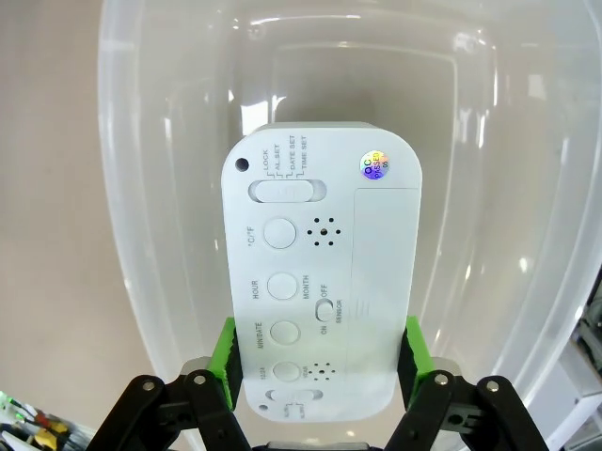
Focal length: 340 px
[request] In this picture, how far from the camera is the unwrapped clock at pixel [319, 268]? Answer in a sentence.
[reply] The unwrapped clock at pixel [319, 268] lies at roughly 11.2 centimeters from the camera.
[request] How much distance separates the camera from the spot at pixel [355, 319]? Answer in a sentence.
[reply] Along the camera's viewing axis, the spot at pixel [355, 319] is 11.9 centimeters out.
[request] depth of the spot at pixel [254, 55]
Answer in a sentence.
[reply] Along the camera's viewing axis, the spot at pixel [254, 55] is 18.4 centimeters out.
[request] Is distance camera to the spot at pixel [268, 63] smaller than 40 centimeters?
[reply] yes
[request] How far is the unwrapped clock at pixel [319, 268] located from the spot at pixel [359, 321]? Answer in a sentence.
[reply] Going straight from the unwrapped clock at pixel [319, 268] to the spot at pixel [359, 321] covers 2.6 centimeters.
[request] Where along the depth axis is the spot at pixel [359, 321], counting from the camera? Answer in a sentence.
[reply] The spot at pixel [359, 321] has a depth from the camera of 11.9 centimeters.
